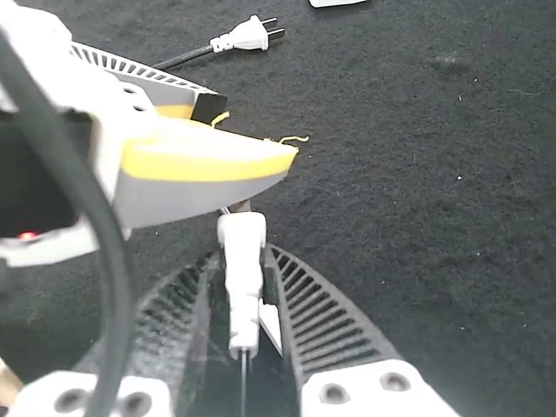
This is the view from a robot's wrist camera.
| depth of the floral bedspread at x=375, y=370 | floral bedspread not visible |
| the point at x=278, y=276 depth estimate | 11.3 cm |
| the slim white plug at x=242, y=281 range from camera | 11.9 cm |
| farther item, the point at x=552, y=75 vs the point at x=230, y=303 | the point at x=552, y=75 |
